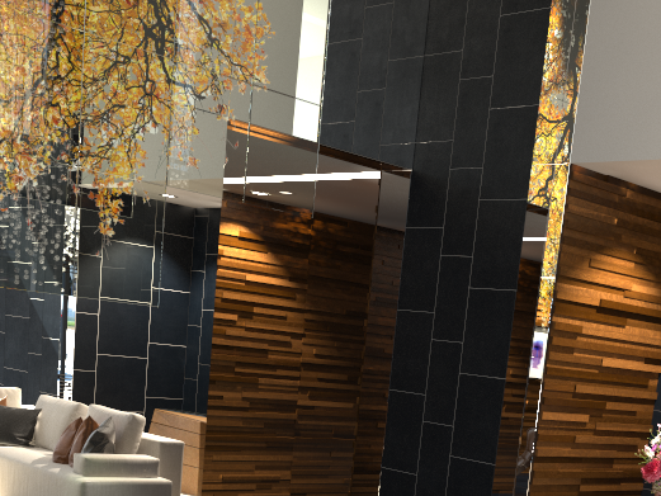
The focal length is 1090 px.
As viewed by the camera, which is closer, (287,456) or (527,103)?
(527,103)

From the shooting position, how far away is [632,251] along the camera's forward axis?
24.2ft

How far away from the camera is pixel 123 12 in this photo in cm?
552

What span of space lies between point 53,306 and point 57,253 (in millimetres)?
1059

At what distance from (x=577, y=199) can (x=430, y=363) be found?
1.48 m

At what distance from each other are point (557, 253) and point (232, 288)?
14.3 feet

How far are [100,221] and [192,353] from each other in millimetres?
1583

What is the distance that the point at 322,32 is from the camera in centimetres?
626

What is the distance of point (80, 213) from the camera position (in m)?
5.34

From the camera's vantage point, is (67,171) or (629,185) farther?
(629,185)

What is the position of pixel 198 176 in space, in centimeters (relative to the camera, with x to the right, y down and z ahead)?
(-63, -32, 575)

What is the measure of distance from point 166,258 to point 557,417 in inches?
101

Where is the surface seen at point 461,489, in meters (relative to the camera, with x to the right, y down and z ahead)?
(0.86, 1.56, 7.21)

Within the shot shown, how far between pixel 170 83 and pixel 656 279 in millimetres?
3626

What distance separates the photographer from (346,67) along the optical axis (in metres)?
7.59

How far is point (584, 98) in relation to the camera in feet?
22.7

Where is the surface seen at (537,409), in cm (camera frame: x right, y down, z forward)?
(129, 96, 683)

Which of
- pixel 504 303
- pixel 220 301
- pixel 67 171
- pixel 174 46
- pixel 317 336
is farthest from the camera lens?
pixel 317 336

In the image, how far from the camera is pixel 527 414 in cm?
688

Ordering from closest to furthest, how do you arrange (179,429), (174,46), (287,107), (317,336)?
1. (174,46)
2. (287,107)
3. (179,429)
4. (317,336)

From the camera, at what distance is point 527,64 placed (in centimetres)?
732

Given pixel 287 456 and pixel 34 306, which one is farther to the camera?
pixel 287 456

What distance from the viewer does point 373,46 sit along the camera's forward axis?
305 inches
